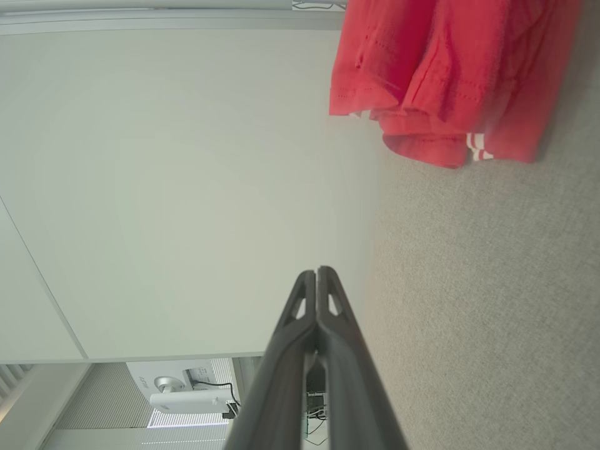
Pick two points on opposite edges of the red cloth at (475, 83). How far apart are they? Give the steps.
Real span ≈ 14.4 cm
Edges: (332, 83), (560, 83)
Span in pixels = 560 - 332 = 228 px
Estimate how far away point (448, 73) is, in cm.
14.1
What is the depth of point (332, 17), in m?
0.67
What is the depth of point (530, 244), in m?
0.16
